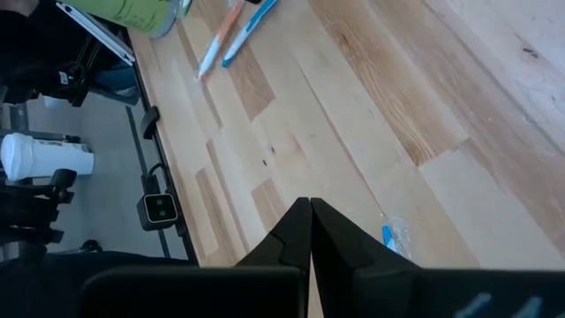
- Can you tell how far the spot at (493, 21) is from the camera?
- 207 mm
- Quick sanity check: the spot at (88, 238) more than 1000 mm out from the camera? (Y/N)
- Y
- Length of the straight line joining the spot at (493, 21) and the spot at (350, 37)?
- 112 mm
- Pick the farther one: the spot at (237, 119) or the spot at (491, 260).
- the spot at (237, 119)
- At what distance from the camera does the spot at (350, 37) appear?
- 275 mm
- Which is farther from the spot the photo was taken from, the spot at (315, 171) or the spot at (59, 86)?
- the spot at (59, 86)
